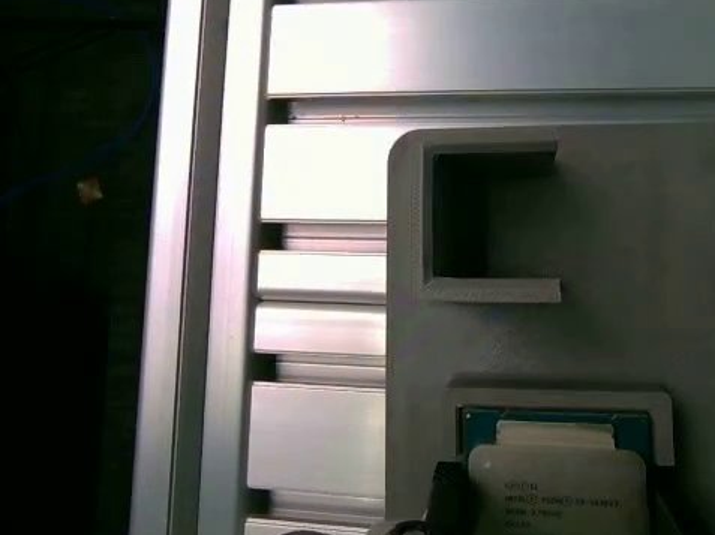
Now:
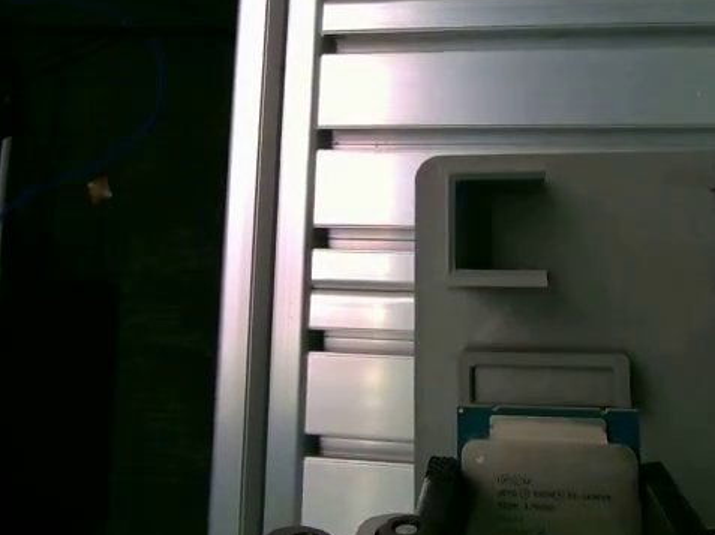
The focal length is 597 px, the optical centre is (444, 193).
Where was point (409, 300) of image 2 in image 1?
[381, 317]
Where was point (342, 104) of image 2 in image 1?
[299, 66]
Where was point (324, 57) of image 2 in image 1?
[276, 8]
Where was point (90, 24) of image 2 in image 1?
[81, 20]
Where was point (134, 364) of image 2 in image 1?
[123, 372]
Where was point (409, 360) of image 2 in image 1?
[381, 394]
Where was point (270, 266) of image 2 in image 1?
[207, 270]
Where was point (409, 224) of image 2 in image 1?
[382, 217]
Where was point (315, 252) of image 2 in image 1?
[263, 254]
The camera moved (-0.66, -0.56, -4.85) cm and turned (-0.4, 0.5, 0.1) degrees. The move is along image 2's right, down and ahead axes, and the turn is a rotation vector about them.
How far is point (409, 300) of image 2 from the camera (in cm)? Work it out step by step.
In image 1: (381, 317)
Lens distortion: small
Corrected for the turn = (381, 317) rotated by (0.4, -0.5, -0.1) degrees = (376, 313)
Shift in x = 376 - 409 = -33 px
Pixels from centre = 376 - 444 = -68 px
Depth = (focal length * move right - pixels from centre * move ahead) / shift = (597 * (-0.66) - (-68) * (-4.85)) / (-33) = (-394.02 - 329.8) / (-33) = -723.82 / (-33) = 21.9 cm
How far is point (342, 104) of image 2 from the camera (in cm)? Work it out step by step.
In image 1: (299, 66)
Lens distortion: small
Corrected for the turn = (299, 66) rotated by (0.4, -0.5, -0.1) degrees = (293, 62)
Shift in x = 293 - 342 = -49 px
Pixels from centre = 293 - 444 = -151 px
Depth = (focal length * move right - pixels from centre * move ahead) / shift = (597 * (-0.66) - (-151) * (-4.85)) / (-49) = (-394.02 - 732.35) / (-49) = -1126.37 / (-49) = 23.0 cm
